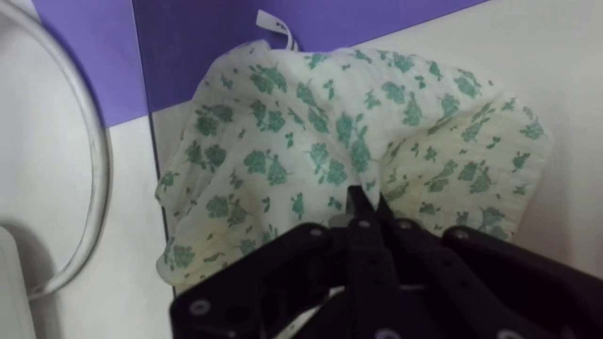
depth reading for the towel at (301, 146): 18.0 cm
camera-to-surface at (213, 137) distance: 19.5 cm
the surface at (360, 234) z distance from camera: 12.1 cm
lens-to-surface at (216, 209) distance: 18.6 cm
